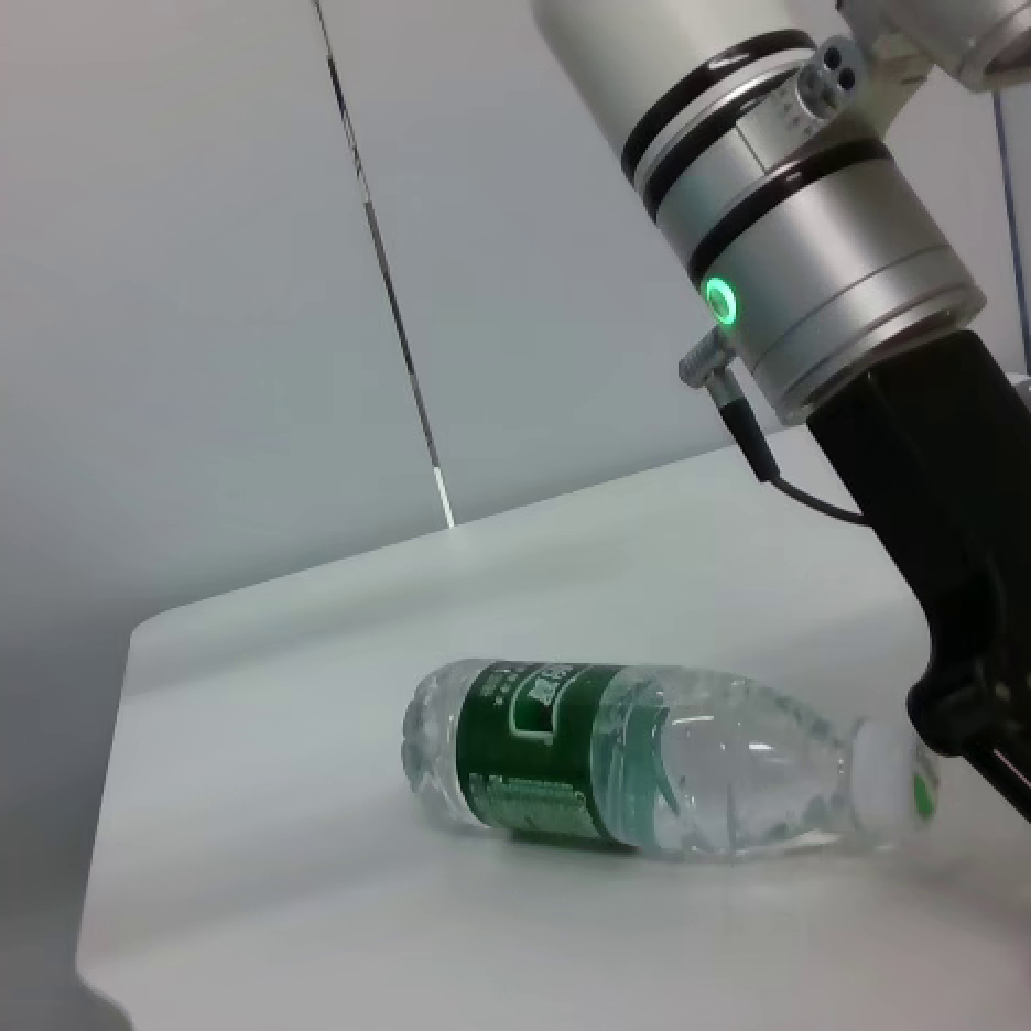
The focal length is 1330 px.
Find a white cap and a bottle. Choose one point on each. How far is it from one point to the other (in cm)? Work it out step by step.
White cap: at (895, 780), depth ≈ 38.4 cm
Bottle: at (668, 761), depth ≈ 41.4 cm
Difference in the image plane ≈ 6.0 cm
Depth difference = 41.4 - 38.4 = 3.0 cm
Straight-line distance = √(difference in the image plane² + depth difference²) = √(6.0² + 3.0²) = 6.7 cm
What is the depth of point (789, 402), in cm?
35.3
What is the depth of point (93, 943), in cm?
48.0
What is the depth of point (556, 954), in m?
0.405
